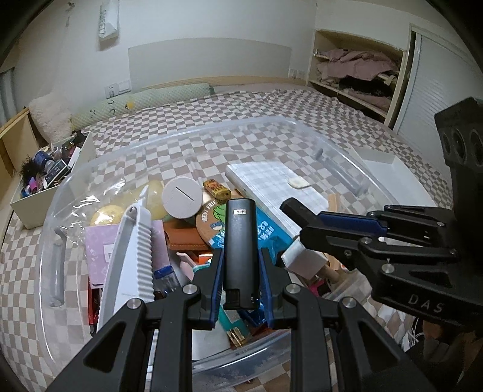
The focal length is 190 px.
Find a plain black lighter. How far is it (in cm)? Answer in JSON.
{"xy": [240, 241], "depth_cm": 11.4}
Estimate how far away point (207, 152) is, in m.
0.260
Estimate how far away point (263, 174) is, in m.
0.270
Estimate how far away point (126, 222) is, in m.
0.162
